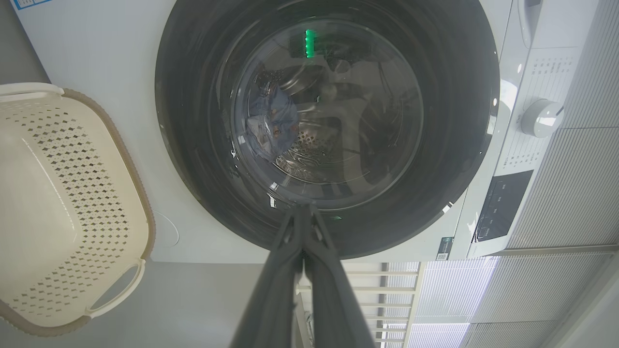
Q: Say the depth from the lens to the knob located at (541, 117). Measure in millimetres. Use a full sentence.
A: Looking through the camera, the knob located at (541, 117) is about 336 mm away.
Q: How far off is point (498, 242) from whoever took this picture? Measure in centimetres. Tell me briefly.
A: Point (498, 242) has a depth from the camera of 47.6 cm.
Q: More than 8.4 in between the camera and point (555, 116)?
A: yep
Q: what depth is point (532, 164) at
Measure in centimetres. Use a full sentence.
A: The estimated depth of point (532, 164) from the camera is 39.1 cm.
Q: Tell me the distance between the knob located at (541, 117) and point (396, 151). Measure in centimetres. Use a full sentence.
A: The straight-line distance between the knob located at (541, 117) and point (396, 151) is 21.2 cm.
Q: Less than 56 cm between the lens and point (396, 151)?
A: yep
